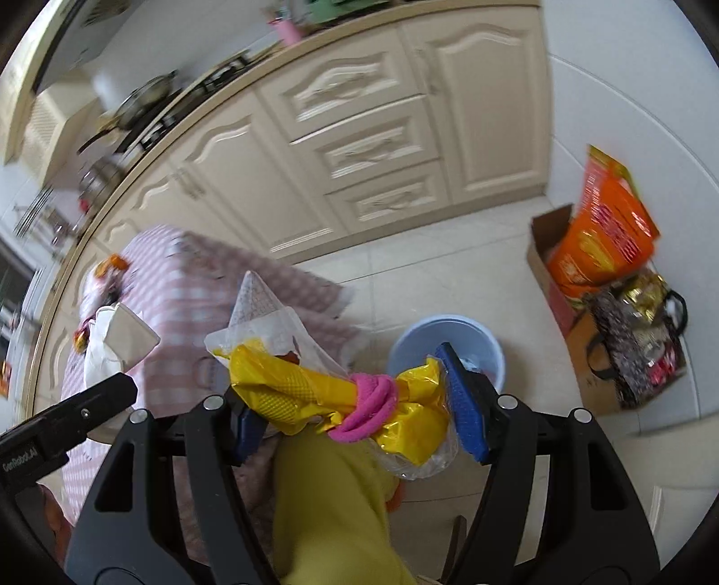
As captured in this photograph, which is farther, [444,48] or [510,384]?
[510,384]

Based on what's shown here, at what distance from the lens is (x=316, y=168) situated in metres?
0.81

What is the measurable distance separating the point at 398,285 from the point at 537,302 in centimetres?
48.1

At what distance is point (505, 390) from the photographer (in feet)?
2.15

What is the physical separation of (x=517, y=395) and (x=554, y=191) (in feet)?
2.42

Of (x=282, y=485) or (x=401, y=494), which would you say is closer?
(x=282, y=485)

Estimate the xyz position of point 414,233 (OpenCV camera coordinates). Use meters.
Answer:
(0.206, -0.168, 1.060)

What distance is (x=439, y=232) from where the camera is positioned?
3.335ft

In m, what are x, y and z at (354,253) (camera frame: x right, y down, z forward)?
(-0.030, -0.097, 1.131)

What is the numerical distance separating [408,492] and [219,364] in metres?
0.69

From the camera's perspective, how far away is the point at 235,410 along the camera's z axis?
7.3 cm

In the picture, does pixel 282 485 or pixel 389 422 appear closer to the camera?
pixel 389 422

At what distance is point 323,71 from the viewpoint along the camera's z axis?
55.8 cm

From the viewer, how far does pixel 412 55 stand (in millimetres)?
522

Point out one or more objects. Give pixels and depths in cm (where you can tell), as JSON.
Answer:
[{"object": "light blue bin", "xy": [427, 339], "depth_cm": 63.9}, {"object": "dark patterned bag", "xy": [634, 347]}, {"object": "orange bag", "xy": [598, 243], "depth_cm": 48.9}]

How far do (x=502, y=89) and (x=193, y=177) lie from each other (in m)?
1.01

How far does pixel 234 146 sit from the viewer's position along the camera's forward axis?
0.71 meters

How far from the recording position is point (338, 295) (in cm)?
50.5
